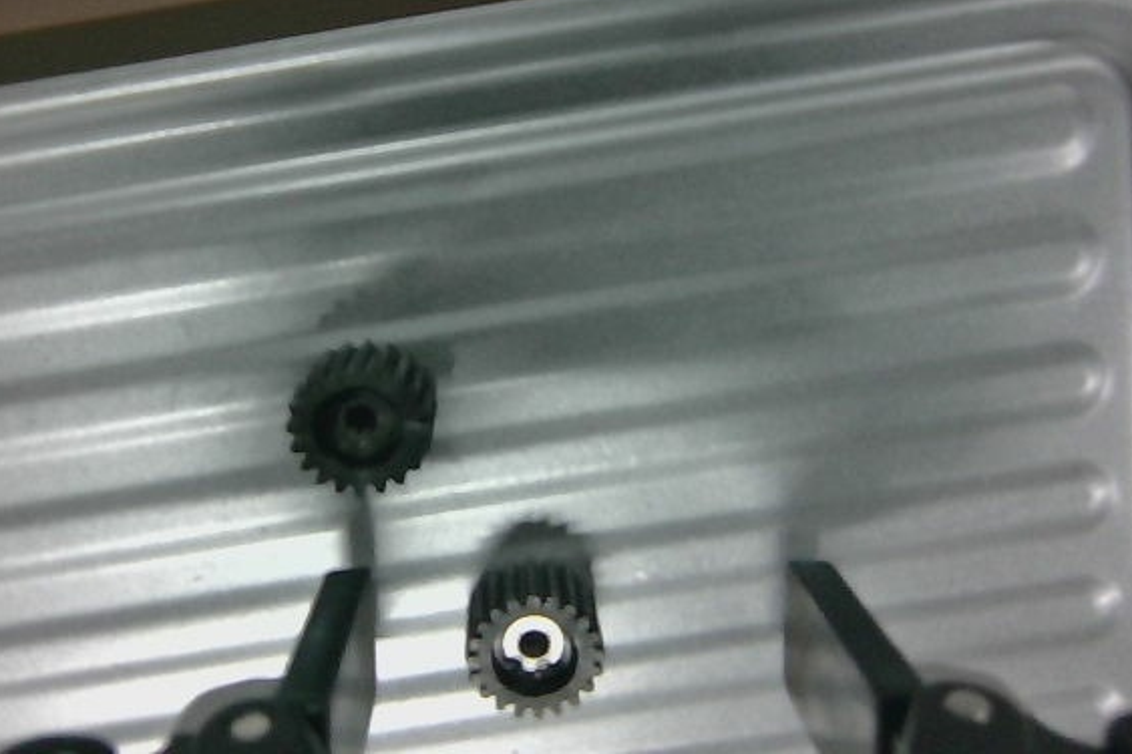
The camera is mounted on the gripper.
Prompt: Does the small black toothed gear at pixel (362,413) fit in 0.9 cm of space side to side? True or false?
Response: false

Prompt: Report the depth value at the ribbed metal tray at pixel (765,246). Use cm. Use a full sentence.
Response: The ribbed metal tray at pixel (765,246) lies at roughly 14.4 cm from the camera.

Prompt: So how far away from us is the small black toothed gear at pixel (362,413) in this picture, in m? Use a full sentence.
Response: The small black toothed gear at pixel (362,413) lies at roughly 0.138 m from the camera.

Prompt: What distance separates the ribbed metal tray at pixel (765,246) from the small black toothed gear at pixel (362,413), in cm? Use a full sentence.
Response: The ribbed metal tray at pixel (765,246) and the small black toothed gear at pixel (362,413) are 6.6 cm apart.

